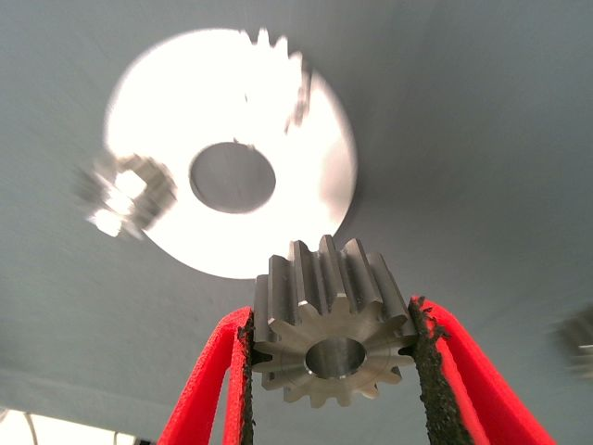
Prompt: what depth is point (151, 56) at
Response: Around 17.6 cm.

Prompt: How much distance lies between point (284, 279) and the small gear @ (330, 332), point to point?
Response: About 1.8 cm, straight-line.

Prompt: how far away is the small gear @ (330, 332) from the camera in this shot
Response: Its depth is about 8.3 cm.

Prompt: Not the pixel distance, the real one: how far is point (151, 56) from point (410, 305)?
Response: Approximately 16.9 cm.

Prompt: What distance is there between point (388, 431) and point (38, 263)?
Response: That's roughly 31.0 cm.

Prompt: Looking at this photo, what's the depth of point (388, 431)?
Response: The camera is 31.2 cm from point (388, 431).

